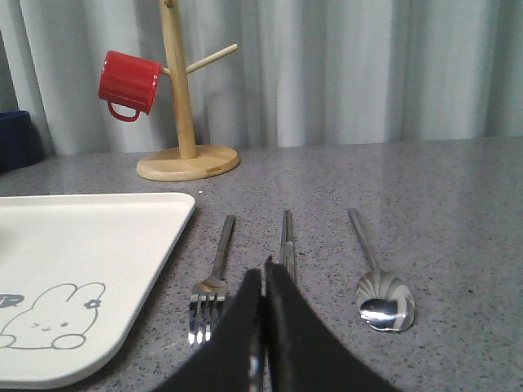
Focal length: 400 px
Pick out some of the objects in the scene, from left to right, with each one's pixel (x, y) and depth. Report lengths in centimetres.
1. white tray: [77, 272], 32.9 cm
2. red mug: [130, 81], 50.8 cm
3. wooden mug rack: [187, 161], 57.8 cm
4. metal fork: [207, 296], 26.6 cm
5. metal fork: [288, 257], 33.1 cm
6. metal spoon: [384, 302], 26.2 cm

